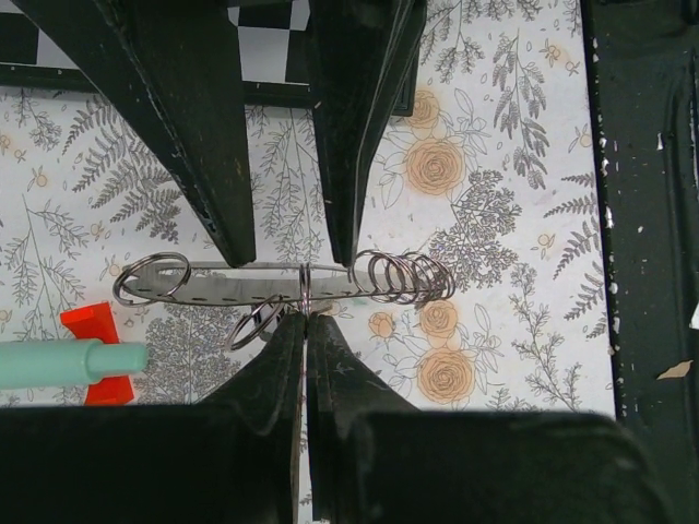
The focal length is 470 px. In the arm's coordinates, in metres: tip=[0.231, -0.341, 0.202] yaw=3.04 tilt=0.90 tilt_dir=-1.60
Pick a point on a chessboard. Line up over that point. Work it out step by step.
Chessboard: at (15, 57)
Spot straight below the gripper: (340, 299)
Gap right in the image ≈ -0.229 m
Gap up in the image ≈ 0.172 m
Image right, in the arm's axes = (cos(yaw), sin(yaw)) = (cos(3.04), sin(3.04)) = (-0.995, 0.101)
Image up, in the arm's axes = (-sin(yaw), cos(yaw)) = (-0.101, -0.995)
Move = gap right · image right + gap up · image up = -0.229 · (-0.995, 0.101) + 0.172 · (-0.101, -0.995) = (0.210, -0.194) m
New position = tip + move = (0.231, -0.341) + (0.210, -0.194) = (0.441, -0.535) m
Length of the move = √(0.210² + (-0.194)²) = 0.286 m
Lined up before moving (within 0.02 m)? 0.286 ≥ 0.02, so no
